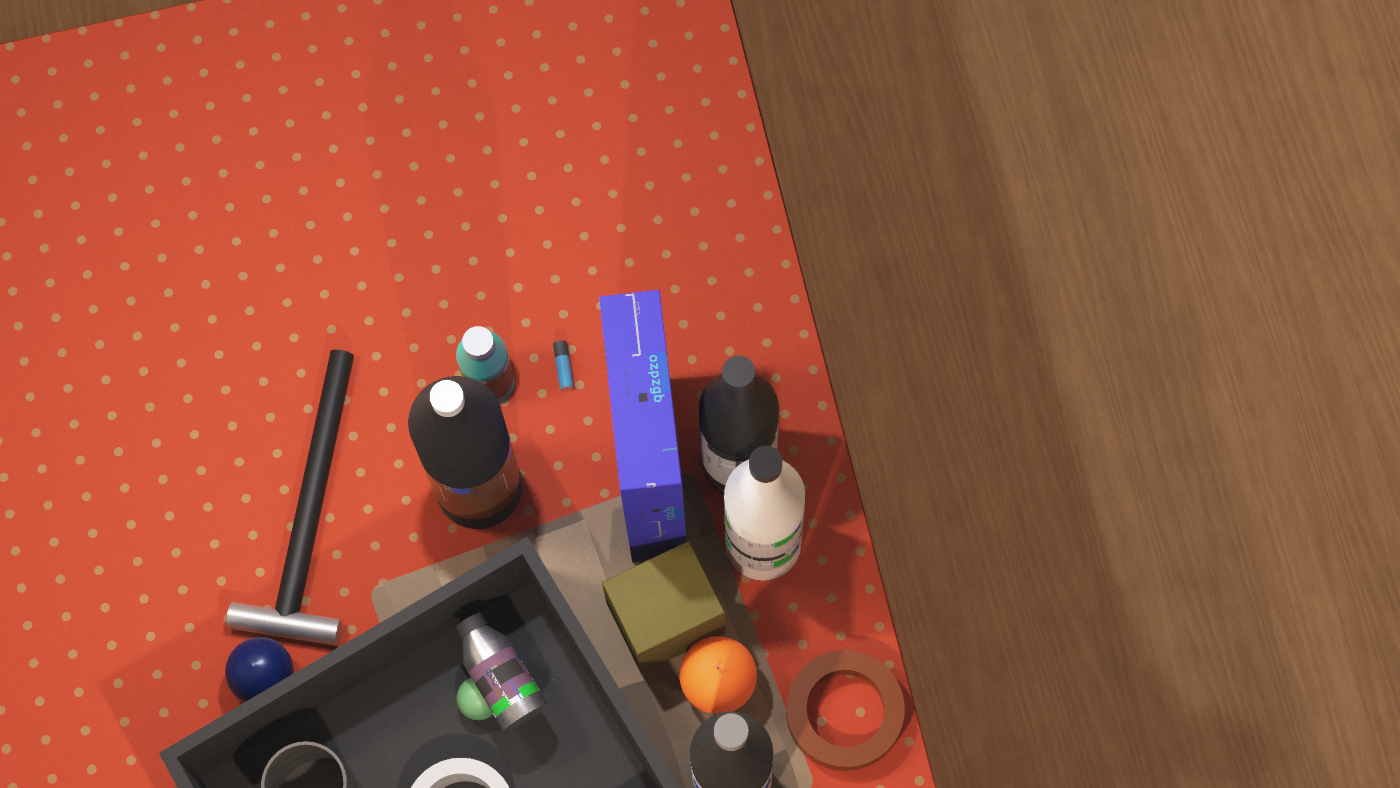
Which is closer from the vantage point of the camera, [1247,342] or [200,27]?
[200,27]

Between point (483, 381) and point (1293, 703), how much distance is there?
4.460ft

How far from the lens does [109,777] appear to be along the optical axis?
261.3 cm

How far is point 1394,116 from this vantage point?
372.0 centimetres

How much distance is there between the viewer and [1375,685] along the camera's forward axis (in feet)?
11.427

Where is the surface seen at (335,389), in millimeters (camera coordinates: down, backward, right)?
(-5, -2701, -369)

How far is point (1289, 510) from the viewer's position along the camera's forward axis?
355.4cm

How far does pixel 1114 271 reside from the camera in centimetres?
365.8

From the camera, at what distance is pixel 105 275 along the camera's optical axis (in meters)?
2.769

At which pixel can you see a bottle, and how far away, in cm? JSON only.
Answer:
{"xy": [466, 451], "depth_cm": 244.8}

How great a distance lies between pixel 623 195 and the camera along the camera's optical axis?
109.69 inches

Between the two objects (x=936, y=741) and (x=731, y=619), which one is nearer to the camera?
(x=731, y=619)

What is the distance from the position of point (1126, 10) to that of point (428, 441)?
168.4 centimetres

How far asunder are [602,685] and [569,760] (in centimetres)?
13.3

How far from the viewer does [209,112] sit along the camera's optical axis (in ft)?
9.256

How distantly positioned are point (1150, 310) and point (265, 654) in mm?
1526

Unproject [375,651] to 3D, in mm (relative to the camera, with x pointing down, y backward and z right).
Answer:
(247, -2562, -312)

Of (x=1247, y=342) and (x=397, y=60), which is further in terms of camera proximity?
(x=1247, y=342)
